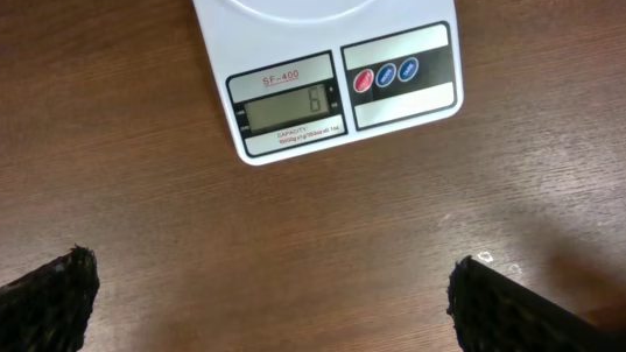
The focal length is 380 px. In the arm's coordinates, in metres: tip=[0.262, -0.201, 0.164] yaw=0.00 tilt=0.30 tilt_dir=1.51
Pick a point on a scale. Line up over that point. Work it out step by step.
Scale: at (335, 55)
Spot straight below the gripper: (274, 157)
Gap right in the picture ≈ 0.037 m
Gap up in the picture ≈ 0.066 m
Picture right, in the arm's axes = (cos(yaw), sin(yaw)) = (cos(0.00), sin(0.00)) = (1.000, 0.000)
Picture up, in the arm's axes = (-sin(yaw), cos(yaw)) = (0.000, 1.000)
Move = gap right × picture right + gap up × picture up = 0.037 × (1.000, 0.000) + 0.066 × (0.000, 1.000) = (0.037, 0.066) m
Target = tip + move = (0.262, -0.201) + (0.037, 0.066) = (0.299, -0.135) m
Distance to move = √(0.037² + 0.066²) = 0.076 m
Lined up before moving (within 0.02 m)? 0.076 ≥ 0.02, so no
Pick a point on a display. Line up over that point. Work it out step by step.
Display: at (301, 103)
Spot straight below the gripper: (274, 157)
Gap right in the picture ≈ 0.016 m
Gap up in the picture ≈ 0.036 m
Picture right, in the arm's axes = (cos(yaw), sin(yaw)) = (cos(0.00), sin(0.00)) = (1.000, 0.000)
Picture up, in the arm's axes = (-sin(yaw), cos(yaw)) = (0.000, 1.000)
Move = gap right × picture right + gap up × picture up = 0.016 × (1.000, 0.000) + 0.036 × (0.000, 1.000) = (0.016, 0.036) m
Target = tip + move = (0.262, -0.201) + (0.016, 0.036) = (0.278, -0.165) m
Distance to move = √(0.016² + 0.036²) = 0.039 m
Lined up before moving (within 0.02 m)? 0.039 ≥ 0.02, so no
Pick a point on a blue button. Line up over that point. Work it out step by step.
Blue button: at (410, 65)
Spot straight below the gripper: (274, 157)
Gap right in the picture ≈ 0.085 m
Gap up in the picture ≈ 0.060 m
Picture right, in the arm's axes = (cos(yaw), sin(yaw)) = (cos(0.00), sin(0.00)) = (1.000, 0.000)
Picture up, in the arm's axes = (-sin(yaw), cos(yaw)) = (0.000, 1.000)
Move = gap right × picture right + gap up × picture up = 0.085 × (1.000, 0.000) + 0.060 × (0.000, 1.000) = (0.085, 0.060) m
Target = tip + move = (0.262, -0.201) + (0.085, 0.060) = (0.347, -0.141) m
Distance to move = √(0.085² + 0.060²) = 0.104 m
Lined up before moving (within 0.02 m)? 0.104 ≥ 0.02, so no
